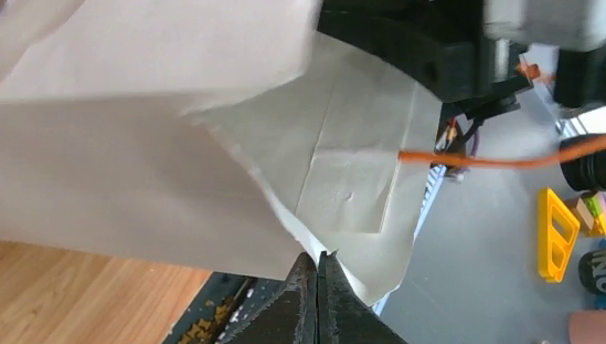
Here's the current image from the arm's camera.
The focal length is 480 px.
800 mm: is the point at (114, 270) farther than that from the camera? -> No
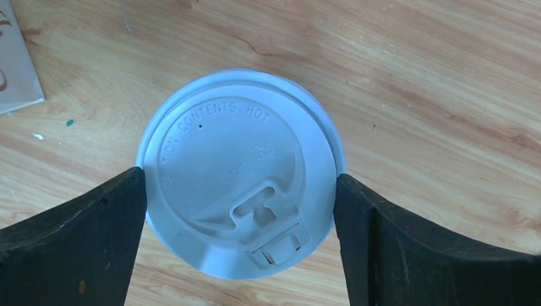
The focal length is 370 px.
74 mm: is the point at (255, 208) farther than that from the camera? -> Yes
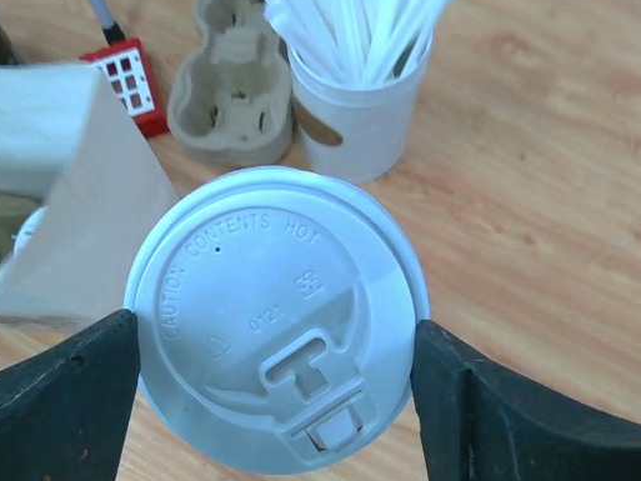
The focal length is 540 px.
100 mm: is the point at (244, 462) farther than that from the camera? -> Yes
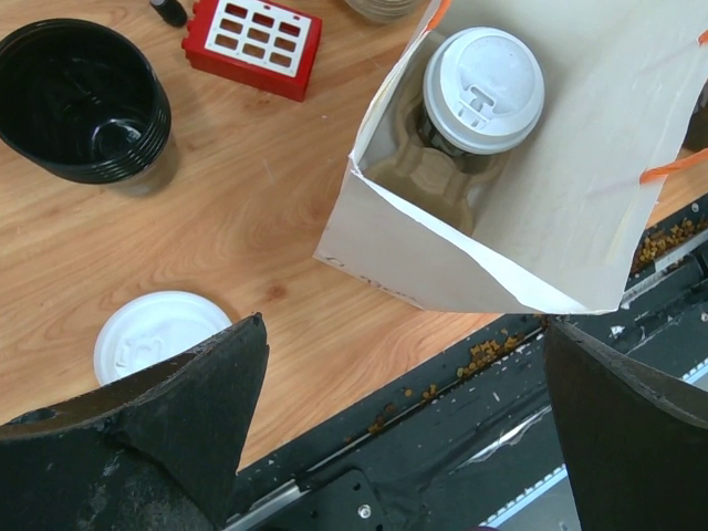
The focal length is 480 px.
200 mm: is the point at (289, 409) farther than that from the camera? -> Yes
